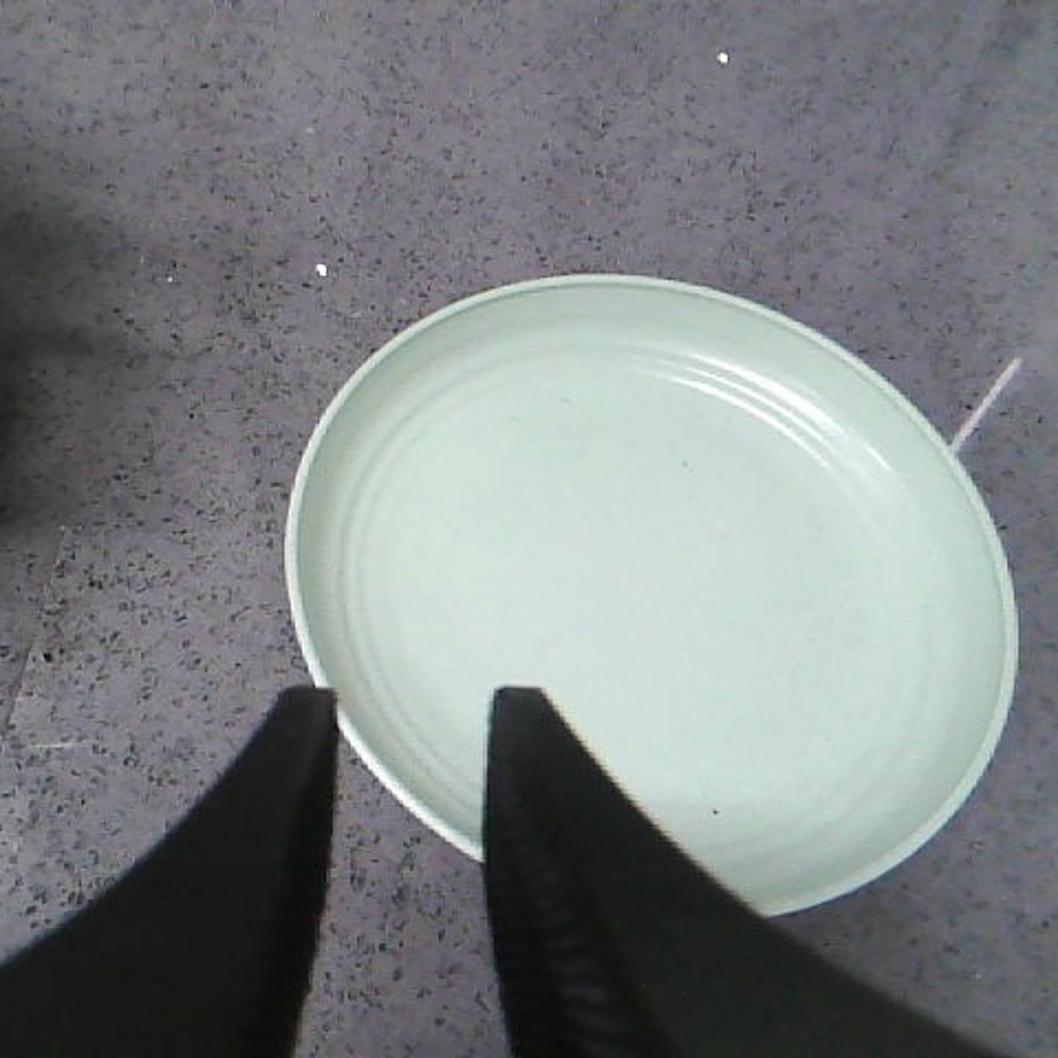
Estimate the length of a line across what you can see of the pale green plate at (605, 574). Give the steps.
Physical size ≈ 19.4 cm
Edges: (292, 513), (1014, 655)
Size in pixels = √((1014 − 292)² + (655 − 513)²) = 736 px
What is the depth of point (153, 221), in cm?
39.7
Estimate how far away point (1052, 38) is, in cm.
48.6
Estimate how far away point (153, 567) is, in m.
0.322
